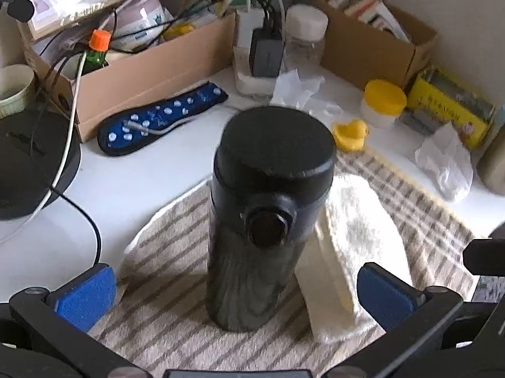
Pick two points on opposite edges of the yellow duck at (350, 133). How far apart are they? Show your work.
Physical size ≈ 3.9 cm
Opposite edges: (348, 122), (354, 152)
Size in pixels = sqrt((354 - 348)^2 + (152 - 122)^2) = 31 px
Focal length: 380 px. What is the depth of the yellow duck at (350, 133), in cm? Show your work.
Distance = focal length * physical size / size in pixels = 380 * 3.9 / 31 = 47.8 cm
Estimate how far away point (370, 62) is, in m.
0.538
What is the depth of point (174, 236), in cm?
37.2
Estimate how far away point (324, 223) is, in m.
0.351
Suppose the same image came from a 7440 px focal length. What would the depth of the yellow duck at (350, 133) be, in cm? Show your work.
Distance = focal length * physical size / size in pixels = 7440 * 3.9 / 31 = 936.0 cm
